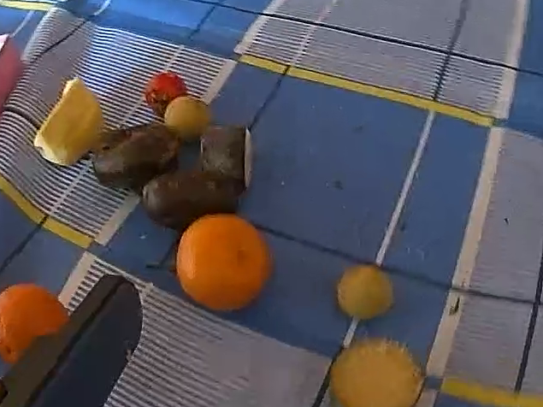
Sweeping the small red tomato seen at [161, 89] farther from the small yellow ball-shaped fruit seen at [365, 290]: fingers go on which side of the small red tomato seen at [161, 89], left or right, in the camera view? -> right
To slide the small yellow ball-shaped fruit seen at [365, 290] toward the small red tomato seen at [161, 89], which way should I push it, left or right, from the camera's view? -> left
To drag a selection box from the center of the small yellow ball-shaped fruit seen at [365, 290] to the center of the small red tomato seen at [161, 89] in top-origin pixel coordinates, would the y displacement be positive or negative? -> negative
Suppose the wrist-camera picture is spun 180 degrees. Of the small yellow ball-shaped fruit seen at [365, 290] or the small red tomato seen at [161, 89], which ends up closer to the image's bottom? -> the small red tomato
